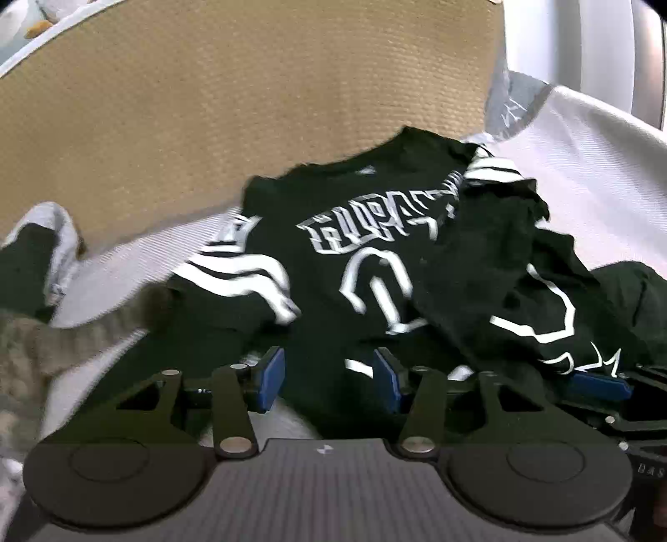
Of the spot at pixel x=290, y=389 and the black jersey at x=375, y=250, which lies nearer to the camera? The spot at pixel x=290, y=389
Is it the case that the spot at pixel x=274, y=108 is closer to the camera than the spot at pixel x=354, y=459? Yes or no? No
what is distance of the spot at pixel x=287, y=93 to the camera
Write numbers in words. Four hundred fifteen millimetres
